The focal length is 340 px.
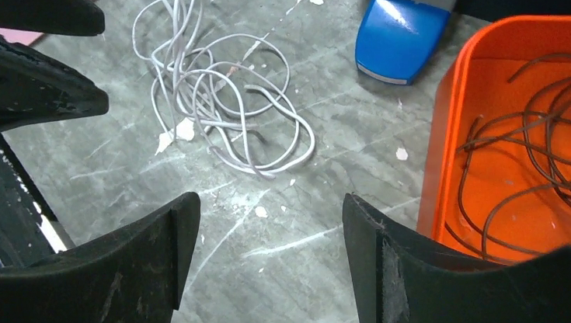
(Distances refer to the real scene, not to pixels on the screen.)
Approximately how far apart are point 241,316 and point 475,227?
5.97 inches

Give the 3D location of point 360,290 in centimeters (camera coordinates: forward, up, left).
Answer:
(11.4, -4.4, -2.5)

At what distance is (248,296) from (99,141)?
0.162 m

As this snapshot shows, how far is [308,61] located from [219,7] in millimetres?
77

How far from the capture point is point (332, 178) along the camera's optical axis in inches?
8.23

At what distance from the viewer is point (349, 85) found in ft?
0.683

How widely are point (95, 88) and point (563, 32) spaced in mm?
190

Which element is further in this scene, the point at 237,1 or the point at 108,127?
the point at 108,127

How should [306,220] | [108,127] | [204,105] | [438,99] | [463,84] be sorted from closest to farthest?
[463,84]
[438,99]
[306,220]
[204,105]
[108,127]

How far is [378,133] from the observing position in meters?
0.203

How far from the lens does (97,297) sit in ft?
0.222

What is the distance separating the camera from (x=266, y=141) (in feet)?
0.725

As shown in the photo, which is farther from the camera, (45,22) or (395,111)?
(395,111)

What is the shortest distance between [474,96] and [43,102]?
0.203 metres

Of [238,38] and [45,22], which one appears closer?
[45,22]

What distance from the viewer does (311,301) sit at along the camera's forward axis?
0.210 metres

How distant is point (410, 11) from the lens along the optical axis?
0.180 m

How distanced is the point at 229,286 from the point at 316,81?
146 millimetres

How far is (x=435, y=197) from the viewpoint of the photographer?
15.0cm

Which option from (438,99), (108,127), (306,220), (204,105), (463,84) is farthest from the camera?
(108,127)

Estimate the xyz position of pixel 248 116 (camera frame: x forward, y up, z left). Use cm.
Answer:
(22.5, 3.0, 2.4)

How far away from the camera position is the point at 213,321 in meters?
0.227

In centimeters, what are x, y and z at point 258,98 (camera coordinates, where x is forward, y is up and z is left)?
(22.4, 4.2, 1.8)
